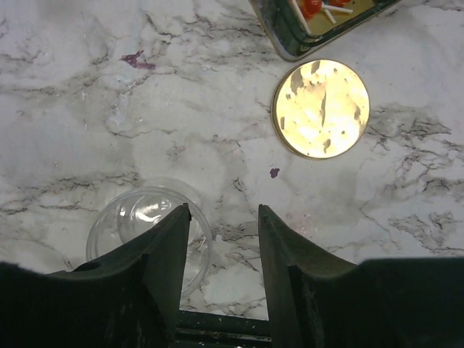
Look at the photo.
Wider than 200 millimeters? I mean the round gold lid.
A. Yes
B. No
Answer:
B. No
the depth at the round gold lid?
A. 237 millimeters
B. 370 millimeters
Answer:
A. 237 millimeters
